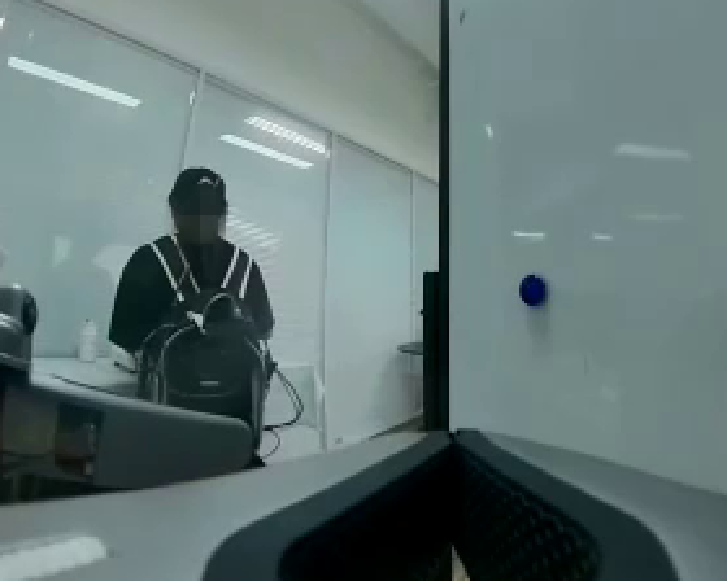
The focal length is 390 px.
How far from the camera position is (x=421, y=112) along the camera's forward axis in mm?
3405

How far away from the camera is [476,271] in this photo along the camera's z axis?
0.43m

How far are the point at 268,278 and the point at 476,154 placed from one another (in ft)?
7.20

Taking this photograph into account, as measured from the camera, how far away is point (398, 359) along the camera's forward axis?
335.4 centimetres

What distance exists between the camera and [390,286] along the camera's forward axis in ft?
10.74

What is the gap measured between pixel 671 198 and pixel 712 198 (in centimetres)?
3.2

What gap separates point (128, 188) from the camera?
1907mm

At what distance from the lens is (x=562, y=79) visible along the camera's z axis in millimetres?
310

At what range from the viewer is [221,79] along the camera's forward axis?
2.14 meters

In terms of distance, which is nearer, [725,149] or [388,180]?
[725,149]

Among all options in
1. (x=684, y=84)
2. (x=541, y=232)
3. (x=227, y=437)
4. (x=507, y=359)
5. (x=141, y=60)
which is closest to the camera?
(x=227, y=437)

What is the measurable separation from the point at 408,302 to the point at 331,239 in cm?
99.2

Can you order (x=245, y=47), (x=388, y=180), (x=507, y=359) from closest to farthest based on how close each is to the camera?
(x=507, y=359)
(x=245, y=47)
(x=388, y=180)

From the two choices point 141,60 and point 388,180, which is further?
point 388,180

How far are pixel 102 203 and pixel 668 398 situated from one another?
2255mm

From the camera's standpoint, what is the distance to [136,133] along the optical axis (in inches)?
74.76

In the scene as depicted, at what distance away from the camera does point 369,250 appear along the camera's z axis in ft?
10.16

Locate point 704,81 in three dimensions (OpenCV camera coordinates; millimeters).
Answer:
(239, -148, 187)

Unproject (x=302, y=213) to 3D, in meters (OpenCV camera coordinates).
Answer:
(-0.420, -0.509, 2.652)

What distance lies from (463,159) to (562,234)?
18.2 centimetres

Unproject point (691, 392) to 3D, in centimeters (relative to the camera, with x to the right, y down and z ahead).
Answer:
(22.4, 8.1, 21.3)

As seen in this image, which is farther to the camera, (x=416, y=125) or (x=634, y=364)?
(x=416, y=125)

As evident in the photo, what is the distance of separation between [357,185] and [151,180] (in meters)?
1.48
